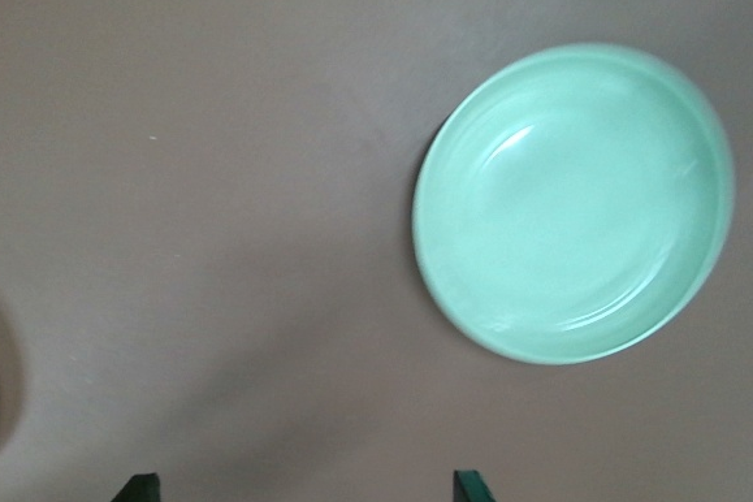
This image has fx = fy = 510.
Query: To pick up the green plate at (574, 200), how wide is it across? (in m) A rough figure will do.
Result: 0.20 metres
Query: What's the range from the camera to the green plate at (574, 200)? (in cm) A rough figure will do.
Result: 34 centimetres
